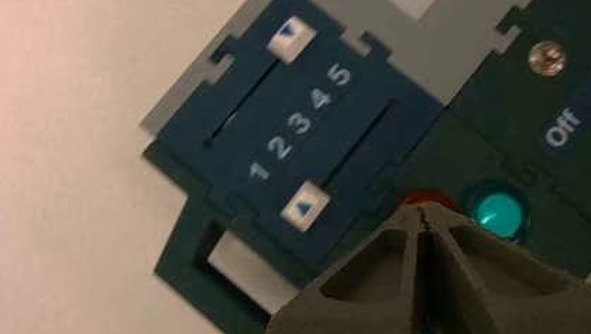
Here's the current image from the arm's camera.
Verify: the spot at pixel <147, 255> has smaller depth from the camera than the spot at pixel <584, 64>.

Nope

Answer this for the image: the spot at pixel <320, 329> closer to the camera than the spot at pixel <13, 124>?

Yep

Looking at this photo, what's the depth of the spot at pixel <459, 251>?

About 0.103 m

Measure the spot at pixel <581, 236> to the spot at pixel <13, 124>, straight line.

About 0.340 m

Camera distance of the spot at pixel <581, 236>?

About 0.269 m

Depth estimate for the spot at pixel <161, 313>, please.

About 0.385 m

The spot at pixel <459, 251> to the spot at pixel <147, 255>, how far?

About 0.311 m

